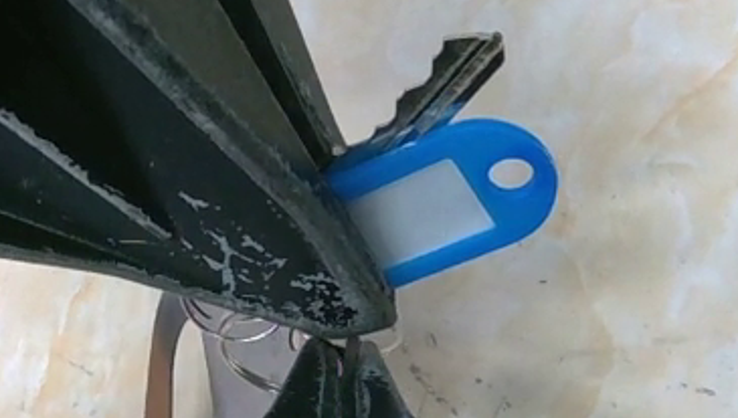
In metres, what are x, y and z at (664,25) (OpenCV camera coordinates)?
(0.060, -0.038, 0.182)

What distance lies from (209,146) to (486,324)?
95 millimetres

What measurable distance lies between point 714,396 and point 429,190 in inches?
2.65

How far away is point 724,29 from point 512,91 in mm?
48

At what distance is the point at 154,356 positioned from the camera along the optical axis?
262 mm

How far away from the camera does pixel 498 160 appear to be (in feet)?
0.398

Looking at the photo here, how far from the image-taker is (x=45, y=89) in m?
0.104

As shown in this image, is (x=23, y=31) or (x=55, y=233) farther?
(x=55, y=233)

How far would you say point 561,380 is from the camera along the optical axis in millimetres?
171

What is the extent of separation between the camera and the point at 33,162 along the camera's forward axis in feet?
0.381

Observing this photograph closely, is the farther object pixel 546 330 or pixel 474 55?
pixel 546 330

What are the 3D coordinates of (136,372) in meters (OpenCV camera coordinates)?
(-0.072, 0.051, 0.267)

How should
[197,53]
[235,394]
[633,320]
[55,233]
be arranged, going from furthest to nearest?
[235,394]
[633,320]
[55,233]
[197,53]

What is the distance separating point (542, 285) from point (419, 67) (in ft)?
0.238

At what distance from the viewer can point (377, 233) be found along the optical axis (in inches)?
5.08

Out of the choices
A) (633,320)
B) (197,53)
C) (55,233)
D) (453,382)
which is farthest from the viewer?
(453,382)

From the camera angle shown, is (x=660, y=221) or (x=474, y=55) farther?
(x=660, y=221)

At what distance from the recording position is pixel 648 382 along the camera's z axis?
0.524 feet

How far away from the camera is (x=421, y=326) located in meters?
0.198

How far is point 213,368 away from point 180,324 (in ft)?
0.076

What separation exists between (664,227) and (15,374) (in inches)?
9.75

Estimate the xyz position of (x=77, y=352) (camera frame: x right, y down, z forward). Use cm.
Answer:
(-10.0, 4.9, 29.4)

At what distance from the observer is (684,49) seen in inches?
6.97
